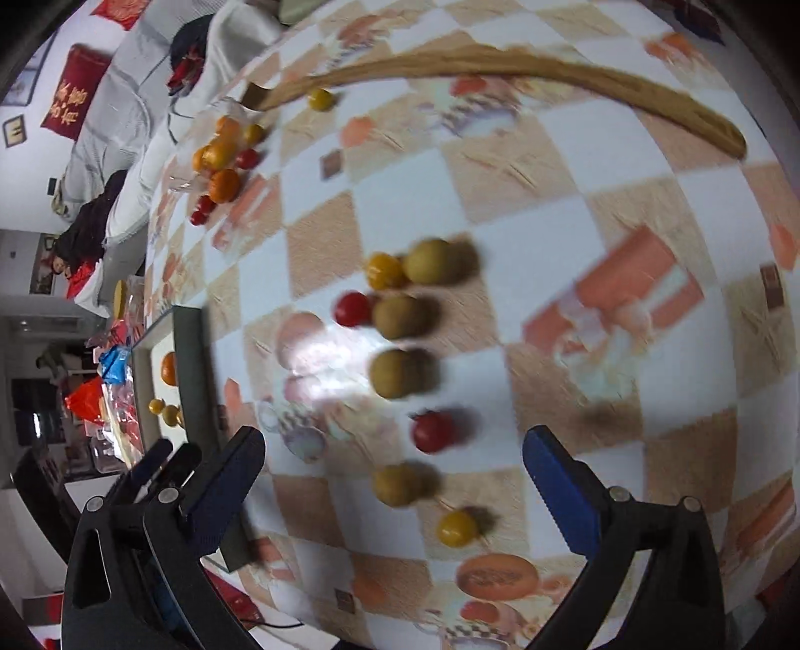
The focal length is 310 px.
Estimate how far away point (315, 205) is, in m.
0.206
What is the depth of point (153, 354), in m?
0.360
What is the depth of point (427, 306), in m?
0.165
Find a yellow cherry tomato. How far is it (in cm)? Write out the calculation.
Position in the image: (384, 269)
Edges: (380, 252), (389, 288)
Span in pixels = √((389 - 380)² + (288 - 252)²) = 37 px
Actual span ≈ 2.0 cm
Depth = focal length × actual span / span in pixels = 310 × 2.0 / 37 = 16.8 cm
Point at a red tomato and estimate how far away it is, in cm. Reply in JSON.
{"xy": [248, 159], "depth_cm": 23.7}
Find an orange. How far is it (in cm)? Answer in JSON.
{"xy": [223, 188], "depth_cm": 24.2}
